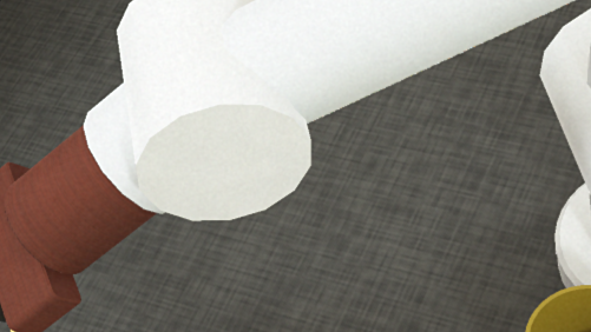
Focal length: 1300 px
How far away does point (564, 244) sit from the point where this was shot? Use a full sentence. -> The camera's distance to point (564, 244) comes out to 98.1 cm.
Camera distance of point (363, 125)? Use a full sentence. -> Measured from the camera, point (363, 125) is 114.6 cm away.
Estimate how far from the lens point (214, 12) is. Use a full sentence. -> Looking through the camera, point (214, 12) is about 77.8 cm away.
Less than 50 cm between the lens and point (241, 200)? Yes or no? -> no
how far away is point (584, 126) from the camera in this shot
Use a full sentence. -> The z-distance from the camera to point (584, 126) is 83.0 cm.
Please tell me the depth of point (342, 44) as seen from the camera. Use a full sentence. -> The distance from the camera to point (342, 44) is 73.5 cm.
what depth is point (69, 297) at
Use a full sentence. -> Seen from the camera, point (69, 297) lies at a depth of 82.9 cm.
